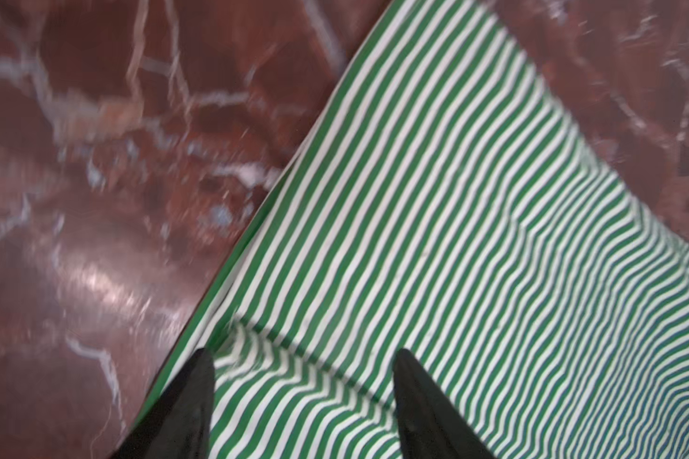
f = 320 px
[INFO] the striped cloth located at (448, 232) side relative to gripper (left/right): right
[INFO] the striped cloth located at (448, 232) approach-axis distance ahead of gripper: 9.2 cm
